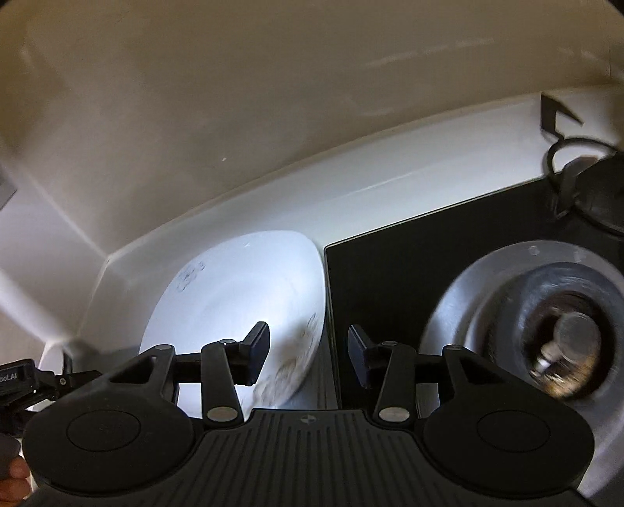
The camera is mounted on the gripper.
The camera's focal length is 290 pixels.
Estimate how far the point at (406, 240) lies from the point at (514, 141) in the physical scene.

~0.198 m.

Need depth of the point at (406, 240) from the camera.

~0.248 m.

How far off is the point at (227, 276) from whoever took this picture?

~0.305 m.

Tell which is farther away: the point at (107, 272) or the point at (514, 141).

The point at (107, 272).

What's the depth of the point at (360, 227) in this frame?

~0.283 m.

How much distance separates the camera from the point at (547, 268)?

~0.143 m.

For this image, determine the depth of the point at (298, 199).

~0.321 m.

